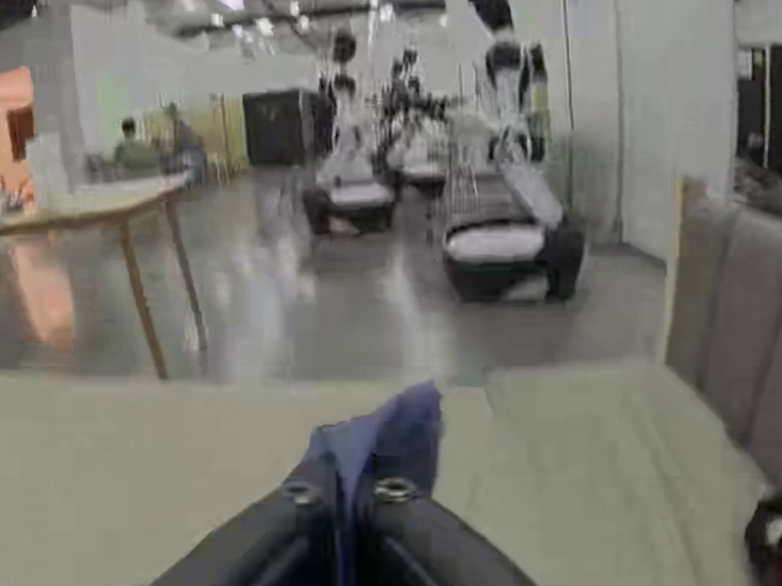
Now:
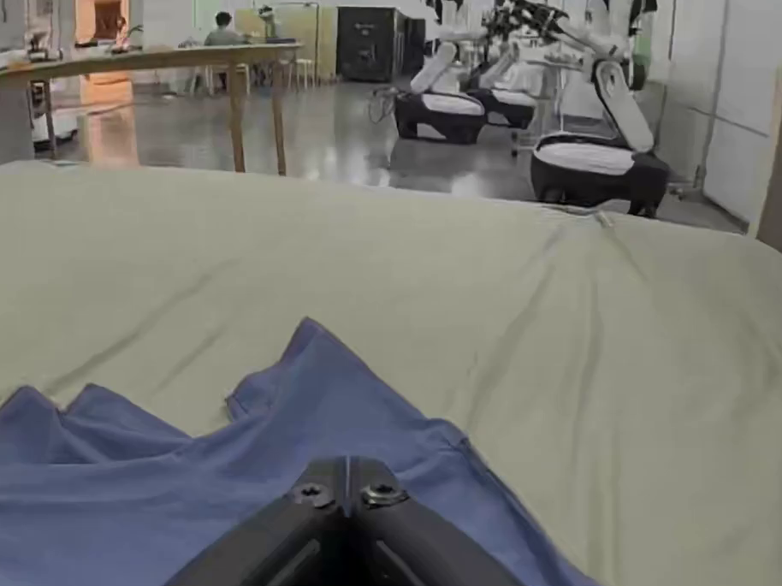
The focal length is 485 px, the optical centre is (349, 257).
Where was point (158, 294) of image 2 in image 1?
[58, 585]
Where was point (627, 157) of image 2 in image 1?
[537, 236]
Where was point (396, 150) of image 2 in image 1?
[312, 248]
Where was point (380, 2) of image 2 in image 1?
[284, 81]
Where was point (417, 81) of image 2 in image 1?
[323, 174]
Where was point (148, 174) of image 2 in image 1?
[44, 389]
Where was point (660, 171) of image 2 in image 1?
[574, 236]
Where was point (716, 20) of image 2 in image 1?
[611, 62]
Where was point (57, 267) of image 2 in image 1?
out of view
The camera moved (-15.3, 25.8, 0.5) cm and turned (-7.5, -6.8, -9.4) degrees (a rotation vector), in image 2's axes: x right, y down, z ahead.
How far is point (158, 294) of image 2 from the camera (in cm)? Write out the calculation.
Match in image 1: (58, 585)
Lens distortion: too large to triangulate
Estimated depth ≈ 56.3 cm
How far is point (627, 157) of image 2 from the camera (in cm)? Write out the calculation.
Match in image 1: (537, 236)
Lens distortion: too large to triangulate
Estimated depth ≈ 206.5 cm
